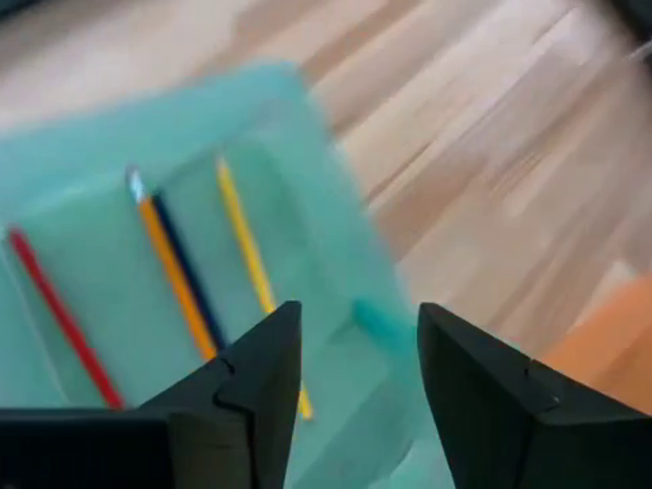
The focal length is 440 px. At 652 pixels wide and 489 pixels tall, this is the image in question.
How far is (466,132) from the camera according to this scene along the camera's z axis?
34.3cm

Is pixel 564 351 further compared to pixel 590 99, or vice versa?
pixel 590 99

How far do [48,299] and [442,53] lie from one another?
0.327m

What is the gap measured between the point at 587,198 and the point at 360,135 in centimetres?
20.3

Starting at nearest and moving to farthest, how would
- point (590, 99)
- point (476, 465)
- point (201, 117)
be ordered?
point (476, 465)
point (201, 117)
point (590, 99)

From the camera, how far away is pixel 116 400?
0.780 ft

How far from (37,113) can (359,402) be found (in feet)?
0.849

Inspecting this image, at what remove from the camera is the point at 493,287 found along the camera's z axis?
0.320 metres

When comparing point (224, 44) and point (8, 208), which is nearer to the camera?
point (8, 208)

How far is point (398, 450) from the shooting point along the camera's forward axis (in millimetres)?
272

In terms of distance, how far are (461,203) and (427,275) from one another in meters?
0.064

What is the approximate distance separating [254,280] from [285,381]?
194mm

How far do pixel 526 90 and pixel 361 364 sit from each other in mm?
269

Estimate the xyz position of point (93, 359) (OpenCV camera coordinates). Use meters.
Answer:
(-0.127, 0.063, 0.239)

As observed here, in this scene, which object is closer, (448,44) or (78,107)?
(78,107)

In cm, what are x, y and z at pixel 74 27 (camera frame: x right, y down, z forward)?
(-16.1, -13.8, 27.9)

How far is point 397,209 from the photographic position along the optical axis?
0.310m

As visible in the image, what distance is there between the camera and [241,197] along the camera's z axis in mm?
280

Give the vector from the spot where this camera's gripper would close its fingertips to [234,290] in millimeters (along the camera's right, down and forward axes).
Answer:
(-66, 8, 158)

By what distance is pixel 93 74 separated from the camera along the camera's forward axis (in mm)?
270

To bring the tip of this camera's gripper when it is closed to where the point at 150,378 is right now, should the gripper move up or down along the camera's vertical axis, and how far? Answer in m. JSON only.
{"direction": "down", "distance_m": 0.055}

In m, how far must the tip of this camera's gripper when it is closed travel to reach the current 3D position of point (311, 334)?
0.169

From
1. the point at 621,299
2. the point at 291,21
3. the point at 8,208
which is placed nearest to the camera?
the point at 8,208

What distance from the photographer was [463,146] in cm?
33.9

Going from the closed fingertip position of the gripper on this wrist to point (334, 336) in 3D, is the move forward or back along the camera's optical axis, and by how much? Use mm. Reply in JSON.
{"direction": "forward", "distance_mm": 168}

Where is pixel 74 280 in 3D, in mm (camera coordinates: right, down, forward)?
(-141, 20, 245)

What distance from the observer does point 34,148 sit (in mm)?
253
